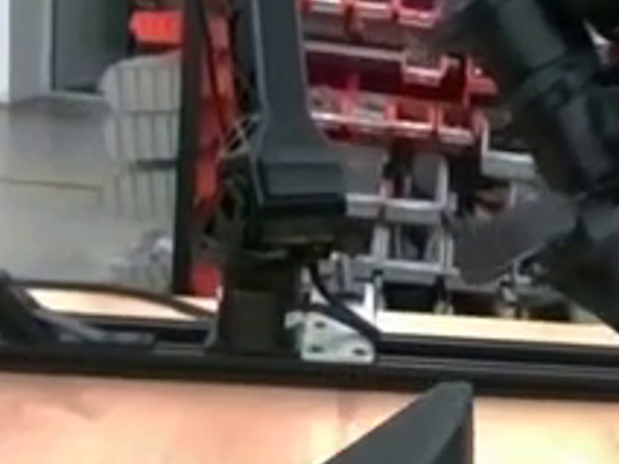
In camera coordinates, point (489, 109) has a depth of 2.21 m.
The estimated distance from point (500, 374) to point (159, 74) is 2.13 m.
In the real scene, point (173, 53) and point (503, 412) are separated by 2.14 m, point to point.
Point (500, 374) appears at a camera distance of 0.66 m.
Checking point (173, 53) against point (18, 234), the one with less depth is point (173, 53).
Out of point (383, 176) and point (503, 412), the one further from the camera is point (383, 176).
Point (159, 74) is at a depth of 2.66 m.
